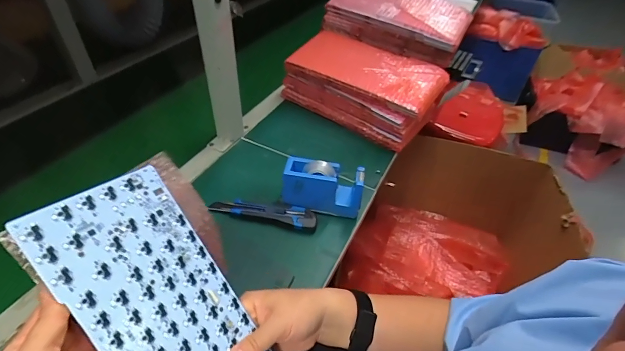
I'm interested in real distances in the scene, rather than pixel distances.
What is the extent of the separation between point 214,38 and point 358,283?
796 mm

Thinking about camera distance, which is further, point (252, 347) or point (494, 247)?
point (494, 247)

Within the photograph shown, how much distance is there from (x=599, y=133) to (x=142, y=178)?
2.286 m

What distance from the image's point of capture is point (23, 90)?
0.834 metres

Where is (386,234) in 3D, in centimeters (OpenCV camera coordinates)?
(24.9, 19.9, 116.1)

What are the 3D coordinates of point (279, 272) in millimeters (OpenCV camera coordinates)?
(-56, 163, 583)

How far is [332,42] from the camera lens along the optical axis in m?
0.804

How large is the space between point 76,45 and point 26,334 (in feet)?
2.582

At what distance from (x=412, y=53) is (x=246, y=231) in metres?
0.565

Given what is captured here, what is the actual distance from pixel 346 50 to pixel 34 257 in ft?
2.282

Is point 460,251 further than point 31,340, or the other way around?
point 460,251

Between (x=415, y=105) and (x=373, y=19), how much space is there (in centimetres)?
26.5

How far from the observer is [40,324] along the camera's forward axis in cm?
23.6

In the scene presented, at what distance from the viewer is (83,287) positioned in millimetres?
263

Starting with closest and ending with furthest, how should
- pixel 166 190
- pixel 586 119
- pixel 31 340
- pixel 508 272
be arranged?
pixel 31 340 < pixel 166 190 < pixel 508 272 < pixel 586 119

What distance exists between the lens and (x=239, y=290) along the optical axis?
1.890ft

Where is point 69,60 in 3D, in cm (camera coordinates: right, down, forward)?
(-57.2, -27.0, 81.6)

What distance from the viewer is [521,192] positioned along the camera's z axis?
3.485 ft

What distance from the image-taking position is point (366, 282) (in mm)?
1057

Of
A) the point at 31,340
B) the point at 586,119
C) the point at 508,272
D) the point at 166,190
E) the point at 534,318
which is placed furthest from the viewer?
the point at 586,119

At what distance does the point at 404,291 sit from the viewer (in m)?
1.062

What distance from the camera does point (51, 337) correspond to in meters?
0.232
